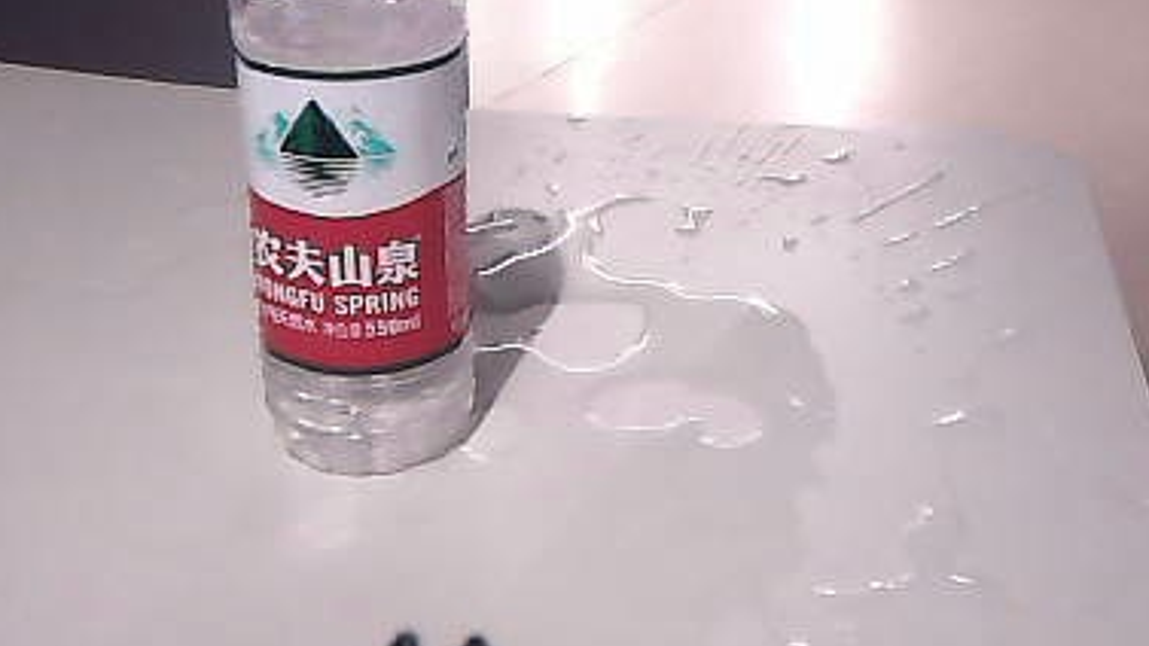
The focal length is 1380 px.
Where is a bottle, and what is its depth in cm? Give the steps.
Location: (355, 83)
Edge pixels: (240, 75), (467, 54)
Size in pixels = √((467 - 240)² + (75 - 54)²) = 228 px
Actual size ≈ 6.1 cm
Depth = focal length × actual size / size in pixels = 1380 × 6.1 / 228 = 36.9 cm
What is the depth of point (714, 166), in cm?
63.9
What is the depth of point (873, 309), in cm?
51.3
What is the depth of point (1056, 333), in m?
0.496
